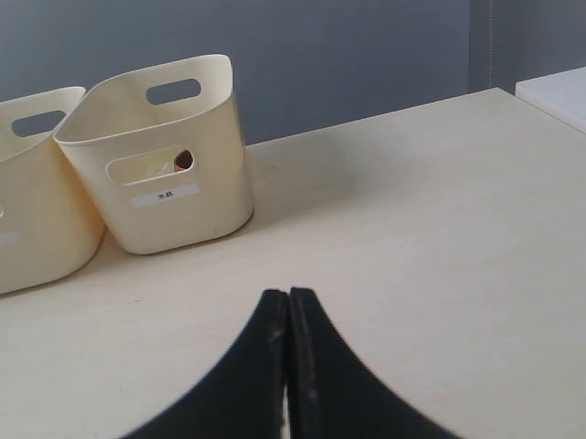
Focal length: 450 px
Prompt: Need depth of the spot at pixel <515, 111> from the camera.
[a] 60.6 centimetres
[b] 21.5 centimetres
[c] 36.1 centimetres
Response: a

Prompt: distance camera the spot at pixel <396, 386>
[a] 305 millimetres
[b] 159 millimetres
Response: a

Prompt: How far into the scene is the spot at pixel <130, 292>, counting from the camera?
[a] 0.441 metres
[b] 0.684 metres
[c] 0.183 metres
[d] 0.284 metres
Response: a

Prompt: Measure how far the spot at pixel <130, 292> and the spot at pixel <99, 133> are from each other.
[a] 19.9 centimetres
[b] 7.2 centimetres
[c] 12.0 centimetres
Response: a

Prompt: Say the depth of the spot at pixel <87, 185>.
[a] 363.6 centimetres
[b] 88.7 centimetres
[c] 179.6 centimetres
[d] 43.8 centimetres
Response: d

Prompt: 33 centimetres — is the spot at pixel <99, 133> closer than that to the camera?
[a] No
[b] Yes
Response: a

